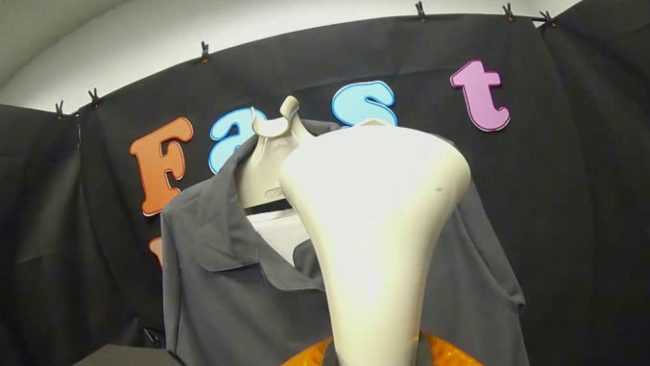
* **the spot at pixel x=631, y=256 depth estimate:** 0.67 m
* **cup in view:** no
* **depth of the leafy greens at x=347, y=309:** not in this picture
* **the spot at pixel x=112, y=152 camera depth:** 1.07 m
